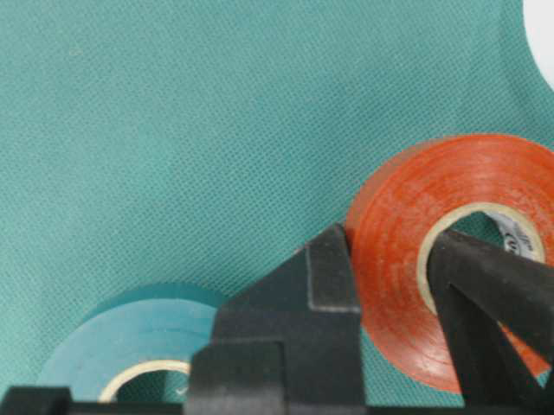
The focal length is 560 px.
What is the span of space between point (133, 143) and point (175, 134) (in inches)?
0.48

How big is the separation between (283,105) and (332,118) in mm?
15

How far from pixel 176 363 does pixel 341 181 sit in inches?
2.81

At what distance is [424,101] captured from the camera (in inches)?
6.69

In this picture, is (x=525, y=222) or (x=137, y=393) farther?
(x=137, y=393)

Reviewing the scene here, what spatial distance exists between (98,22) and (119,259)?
0.224 feet

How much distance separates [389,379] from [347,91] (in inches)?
3.61

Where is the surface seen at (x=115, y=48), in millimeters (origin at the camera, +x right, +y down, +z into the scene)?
(-45, -47, 159)

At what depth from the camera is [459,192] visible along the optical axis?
0.486ft

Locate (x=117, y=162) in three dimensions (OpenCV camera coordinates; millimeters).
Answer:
(-45, -16, 163)

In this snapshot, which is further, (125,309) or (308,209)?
(308,209)

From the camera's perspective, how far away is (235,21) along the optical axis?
16.2 cm

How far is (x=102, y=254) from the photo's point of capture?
0.17 metres

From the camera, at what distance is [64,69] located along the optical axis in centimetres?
15.8

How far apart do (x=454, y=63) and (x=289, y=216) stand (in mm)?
68

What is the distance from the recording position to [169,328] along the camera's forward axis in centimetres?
15.2

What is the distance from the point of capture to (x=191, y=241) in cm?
16.8

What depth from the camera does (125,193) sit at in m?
0.16

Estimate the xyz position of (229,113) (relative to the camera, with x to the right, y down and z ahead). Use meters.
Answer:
(-0.013, -0.030, 0.165)

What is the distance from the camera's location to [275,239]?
171mm
